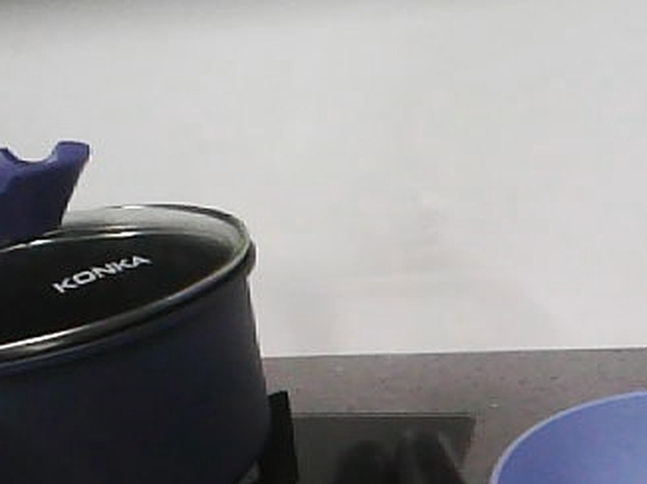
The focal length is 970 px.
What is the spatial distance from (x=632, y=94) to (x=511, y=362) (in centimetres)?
18.3

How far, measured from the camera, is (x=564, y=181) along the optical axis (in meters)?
0.585

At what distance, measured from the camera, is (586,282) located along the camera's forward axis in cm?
60.2

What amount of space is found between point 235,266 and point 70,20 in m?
0.330

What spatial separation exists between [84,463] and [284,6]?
343 mm

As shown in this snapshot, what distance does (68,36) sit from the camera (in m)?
0.646

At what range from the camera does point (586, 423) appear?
0.391 metres

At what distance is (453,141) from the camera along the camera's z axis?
0.596 m

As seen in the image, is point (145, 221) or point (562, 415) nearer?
point (562, 415)

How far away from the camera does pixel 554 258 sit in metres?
0.603

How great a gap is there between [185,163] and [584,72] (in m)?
0.264

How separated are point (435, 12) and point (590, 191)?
14.3 cm

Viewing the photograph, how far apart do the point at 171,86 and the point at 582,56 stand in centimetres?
26.0

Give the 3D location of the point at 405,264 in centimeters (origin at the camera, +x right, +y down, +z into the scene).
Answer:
(5.4, 1.5, 63.2)

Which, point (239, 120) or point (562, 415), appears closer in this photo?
point (562, 415)

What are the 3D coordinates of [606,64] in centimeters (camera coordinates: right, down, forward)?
(16.5, -10.4, 55.6)

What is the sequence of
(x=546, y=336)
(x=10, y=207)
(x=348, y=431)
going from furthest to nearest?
(x=546, y=336) → (x=348, y=431) → (x=10, y=207)

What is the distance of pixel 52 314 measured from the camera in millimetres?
338

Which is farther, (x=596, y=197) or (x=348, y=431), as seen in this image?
(x=596, y=197)

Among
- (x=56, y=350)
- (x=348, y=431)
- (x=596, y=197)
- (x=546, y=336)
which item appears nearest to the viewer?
(x=56, y=350)

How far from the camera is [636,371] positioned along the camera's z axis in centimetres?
57.6

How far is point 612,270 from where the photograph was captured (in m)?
0.595

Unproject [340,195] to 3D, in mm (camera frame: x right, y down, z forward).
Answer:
(11, -30, 628)
